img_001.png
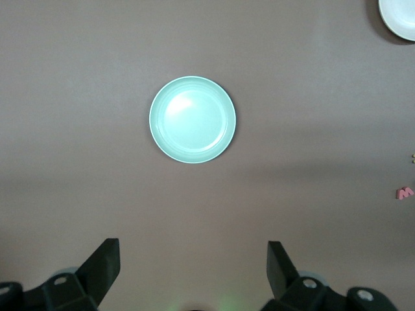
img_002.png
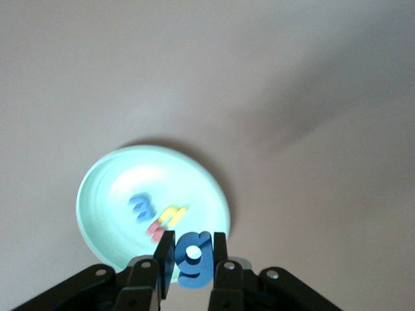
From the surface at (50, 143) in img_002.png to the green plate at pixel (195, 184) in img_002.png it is 19.9 centimetres.
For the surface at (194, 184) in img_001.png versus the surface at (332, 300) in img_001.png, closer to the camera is the surface at (332, 300) in img_001.png.
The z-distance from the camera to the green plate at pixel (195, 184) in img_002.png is 32.1 centimetres.
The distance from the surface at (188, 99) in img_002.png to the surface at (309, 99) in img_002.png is 13.9 centimetres.
